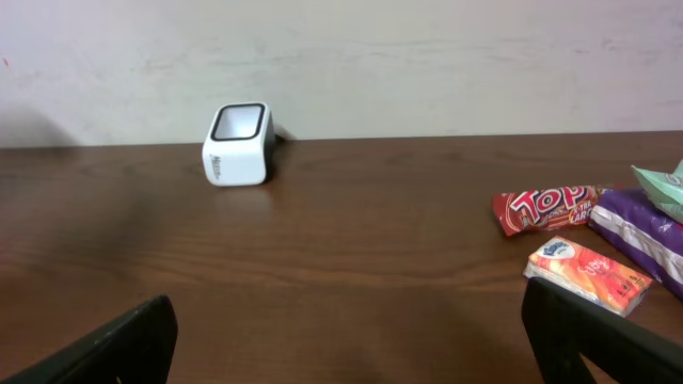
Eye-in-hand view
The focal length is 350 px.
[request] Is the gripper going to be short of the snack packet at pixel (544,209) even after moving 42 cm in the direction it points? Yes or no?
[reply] No.
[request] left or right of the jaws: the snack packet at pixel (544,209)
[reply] Right.
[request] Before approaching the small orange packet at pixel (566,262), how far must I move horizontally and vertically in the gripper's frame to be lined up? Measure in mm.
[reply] Right: 188 mm, down: 102 mm.
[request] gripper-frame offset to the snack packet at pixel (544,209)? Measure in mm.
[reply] Right: 208 mm, down: 91 mm, forward: 239 mm.
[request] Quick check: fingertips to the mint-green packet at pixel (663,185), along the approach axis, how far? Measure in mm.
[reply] 185 mm.
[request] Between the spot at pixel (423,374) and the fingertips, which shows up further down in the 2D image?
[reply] The spot at pixel (423,374).
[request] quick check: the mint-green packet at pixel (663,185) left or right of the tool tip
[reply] Right.
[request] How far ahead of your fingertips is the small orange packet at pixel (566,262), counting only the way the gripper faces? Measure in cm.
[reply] 16.4 cm.
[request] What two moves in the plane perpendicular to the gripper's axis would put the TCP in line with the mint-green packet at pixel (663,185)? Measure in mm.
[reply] Right: 262 mm, down: 40 mm.
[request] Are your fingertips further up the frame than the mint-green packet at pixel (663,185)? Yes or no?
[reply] No.
